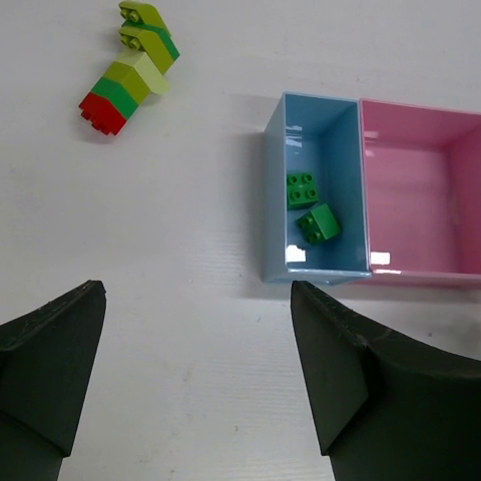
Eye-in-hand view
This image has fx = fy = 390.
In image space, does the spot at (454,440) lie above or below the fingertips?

below

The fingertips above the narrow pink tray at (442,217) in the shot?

no

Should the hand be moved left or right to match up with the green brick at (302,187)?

right

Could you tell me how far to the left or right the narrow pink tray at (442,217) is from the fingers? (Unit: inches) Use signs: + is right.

+10.3

